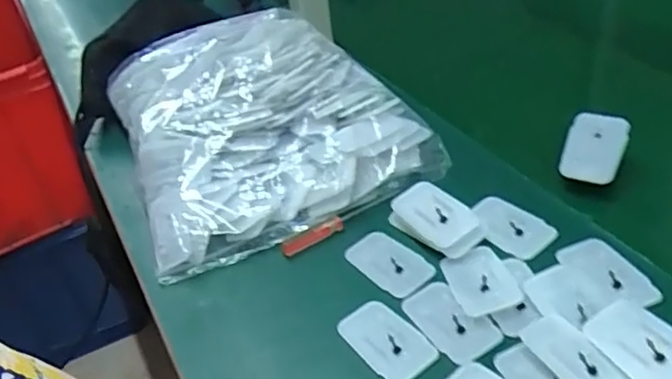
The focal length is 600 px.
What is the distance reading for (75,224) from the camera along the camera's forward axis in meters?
1.175

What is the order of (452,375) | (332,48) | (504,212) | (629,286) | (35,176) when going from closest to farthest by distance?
(452,375), (629,286), (504,212), (332,48), (35,176)

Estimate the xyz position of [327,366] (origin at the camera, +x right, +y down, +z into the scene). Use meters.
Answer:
(-0.007, 0.141, 0.476)

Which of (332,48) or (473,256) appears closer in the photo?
(473,256)

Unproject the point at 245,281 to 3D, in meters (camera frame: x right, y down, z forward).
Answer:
(-0.077, 0.078, 0.510)

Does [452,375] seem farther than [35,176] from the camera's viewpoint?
No

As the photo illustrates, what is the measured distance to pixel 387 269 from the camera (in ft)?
1.616

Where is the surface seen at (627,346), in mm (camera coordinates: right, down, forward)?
(188, 102, 401)

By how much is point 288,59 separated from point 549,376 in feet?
1.302

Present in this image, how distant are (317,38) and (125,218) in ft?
0.961

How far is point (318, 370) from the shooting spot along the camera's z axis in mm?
477

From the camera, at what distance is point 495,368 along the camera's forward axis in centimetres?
41.1

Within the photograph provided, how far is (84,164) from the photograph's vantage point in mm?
660

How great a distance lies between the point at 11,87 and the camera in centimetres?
102.7

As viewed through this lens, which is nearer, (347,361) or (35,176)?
(347,361)

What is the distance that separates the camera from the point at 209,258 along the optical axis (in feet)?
1.659

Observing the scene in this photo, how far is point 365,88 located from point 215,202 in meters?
0.210

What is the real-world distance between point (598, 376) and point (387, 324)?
5.58 inches

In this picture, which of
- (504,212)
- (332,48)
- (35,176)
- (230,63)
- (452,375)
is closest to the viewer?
(452,375)

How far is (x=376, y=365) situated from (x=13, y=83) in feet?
2.931

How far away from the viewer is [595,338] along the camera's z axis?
1.353ft

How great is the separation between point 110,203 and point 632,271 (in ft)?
1.567

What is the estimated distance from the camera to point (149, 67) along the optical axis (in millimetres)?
632
